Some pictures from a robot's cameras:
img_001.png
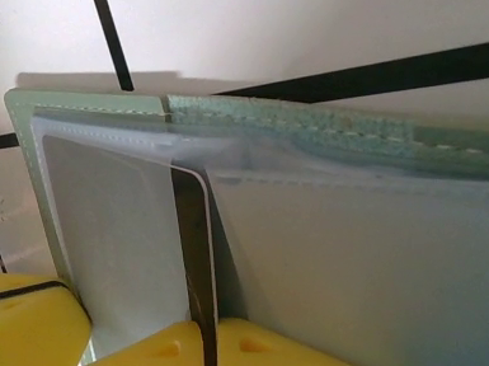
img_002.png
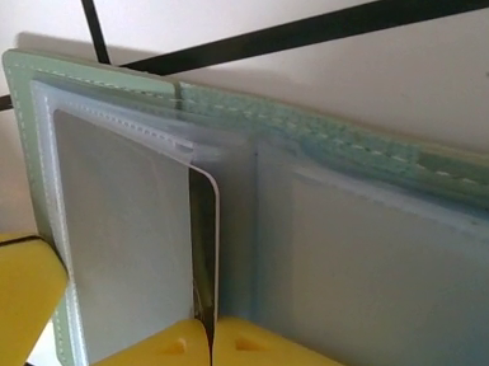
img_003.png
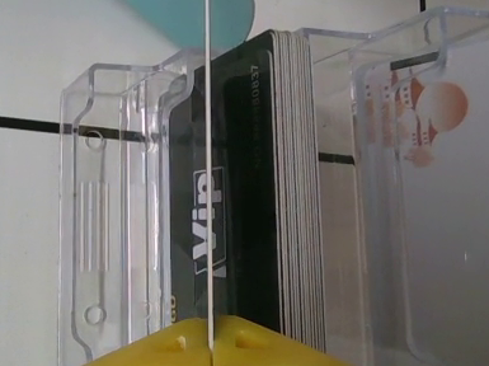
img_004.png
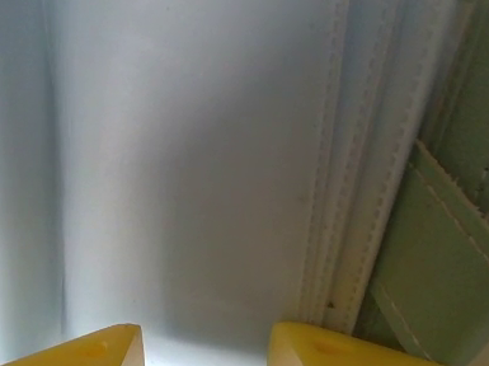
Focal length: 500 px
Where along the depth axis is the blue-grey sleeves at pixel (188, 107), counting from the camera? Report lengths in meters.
approx. 0.075 meters
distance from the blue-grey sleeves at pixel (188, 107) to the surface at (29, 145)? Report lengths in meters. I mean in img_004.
approx. 0.032 meters
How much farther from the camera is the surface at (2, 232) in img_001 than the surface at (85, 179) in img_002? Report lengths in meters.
0.043 meters
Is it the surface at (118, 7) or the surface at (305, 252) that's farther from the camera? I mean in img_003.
the surface at (118, 7)
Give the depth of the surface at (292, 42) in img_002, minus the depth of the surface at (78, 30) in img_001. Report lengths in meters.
-0.022 meters
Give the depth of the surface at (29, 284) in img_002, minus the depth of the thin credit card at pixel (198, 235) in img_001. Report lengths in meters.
0.034 meters
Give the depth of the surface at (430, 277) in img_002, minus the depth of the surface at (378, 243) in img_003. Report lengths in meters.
-0.057 meters
